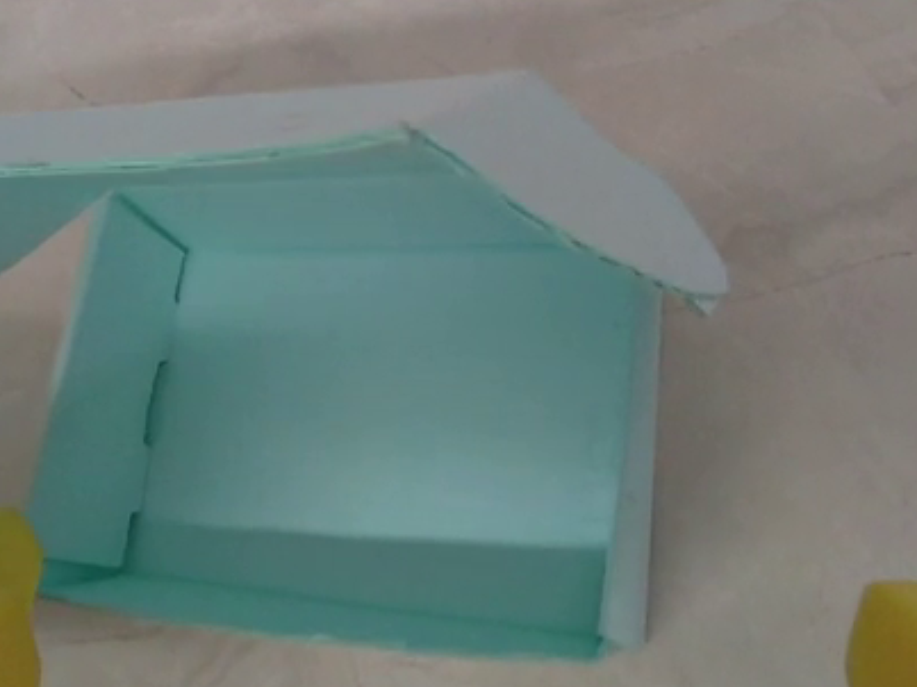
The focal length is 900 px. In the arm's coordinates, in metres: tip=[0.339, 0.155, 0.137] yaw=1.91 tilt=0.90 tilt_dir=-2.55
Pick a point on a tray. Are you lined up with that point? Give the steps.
Tray: at (367, 408)
Going straight down, the gripper lands at: (598, 655)
Offset right in the image ≈ -0.061 m
Offset up in the image ≈ 0.065 m
Image right, in the arm's axes = (cos(yaw), sin(yaw)) = (cos(1.91), sin(1.91)) = (-0.333, 0.943)
Image up, in the arm's axes = (-sin(yaw), cos(yaw)) = (-0.943, -0.333)
Move = offset right * image right + offset up * image up = -0.061 * (-0.333, 0.943) + 0.065 * (-0.943, -0.333) = (-0.041, -0.079) m
Goal = tip + move = (0.339, 0.155) + (-0.041, -0.079) = (0.298, 0.076) m
Distance to move = sqrt((-0.041)^2 + (-0.079)^2) = 0.089 m
Lined up (within 0.02 m)? 0.089 >= 0.02, so no
